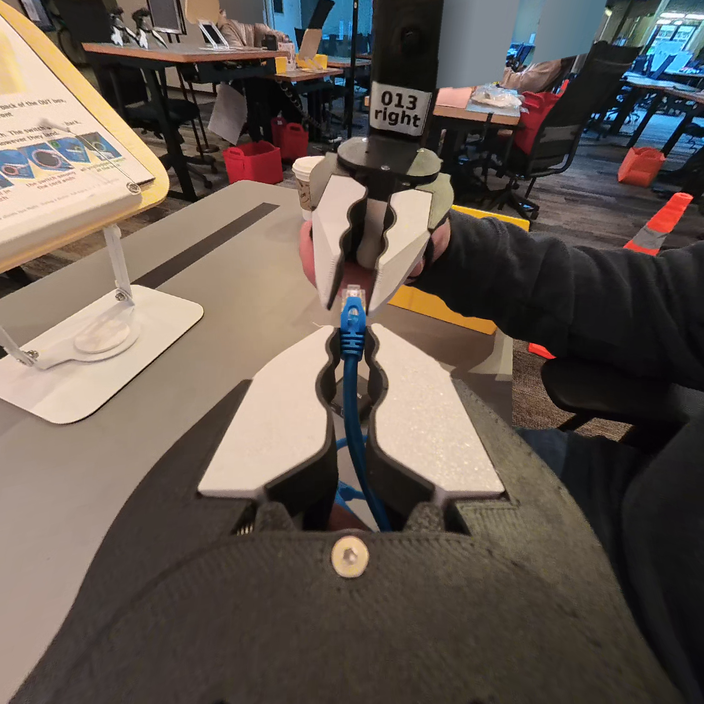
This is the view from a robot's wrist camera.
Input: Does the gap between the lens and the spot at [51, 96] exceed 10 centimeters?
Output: yes
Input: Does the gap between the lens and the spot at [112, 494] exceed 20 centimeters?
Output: yes
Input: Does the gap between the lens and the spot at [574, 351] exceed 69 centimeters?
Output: no
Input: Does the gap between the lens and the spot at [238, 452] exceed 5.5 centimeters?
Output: yes
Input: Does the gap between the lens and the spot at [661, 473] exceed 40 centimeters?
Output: no
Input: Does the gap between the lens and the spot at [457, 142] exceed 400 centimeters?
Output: no
